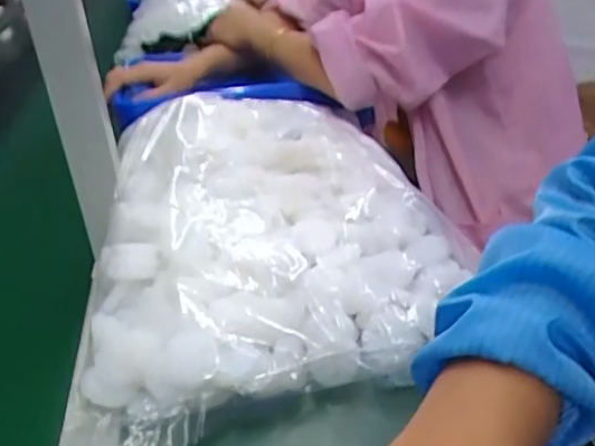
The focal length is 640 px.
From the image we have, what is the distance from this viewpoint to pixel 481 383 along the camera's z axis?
29.4 centimetres

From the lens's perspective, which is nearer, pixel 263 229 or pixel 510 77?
pixel 263 229

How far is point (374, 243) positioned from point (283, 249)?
108 mm

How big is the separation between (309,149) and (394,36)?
0.763 feet

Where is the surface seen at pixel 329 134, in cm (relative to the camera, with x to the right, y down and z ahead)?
(3.1, -8.5, 61.4)

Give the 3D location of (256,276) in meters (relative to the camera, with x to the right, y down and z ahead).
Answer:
(-0.030, 0.039, 0.465)

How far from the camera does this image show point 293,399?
44.5 cm

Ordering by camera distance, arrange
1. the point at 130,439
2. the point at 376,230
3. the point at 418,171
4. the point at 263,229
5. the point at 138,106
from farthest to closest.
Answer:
the point at 418,171 > the point at 138,106 > the point at 376,230 > the point at 263,229 > the point at 130,439

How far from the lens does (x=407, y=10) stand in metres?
0.784

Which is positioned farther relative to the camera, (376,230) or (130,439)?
(376,230)

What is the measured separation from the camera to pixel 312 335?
17.80 inches

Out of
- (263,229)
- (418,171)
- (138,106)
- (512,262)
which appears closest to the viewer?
(512,262)

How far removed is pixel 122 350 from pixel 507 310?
0.270m

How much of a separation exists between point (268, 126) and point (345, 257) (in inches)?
7.38

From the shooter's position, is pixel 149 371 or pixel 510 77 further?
pixel 510 77

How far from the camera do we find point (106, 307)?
1.586 ft

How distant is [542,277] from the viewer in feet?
1.072

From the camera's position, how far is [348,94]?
0.805m

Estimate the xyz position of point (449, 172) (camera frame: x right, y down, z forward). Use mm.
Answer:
(217, -72, 909)

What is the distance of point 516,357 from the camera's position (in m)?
0.294

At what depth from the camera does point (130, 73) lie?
839 millimetres

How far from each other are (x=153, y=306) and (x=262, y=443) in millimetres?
127

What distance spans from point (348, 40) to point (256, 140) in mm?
209
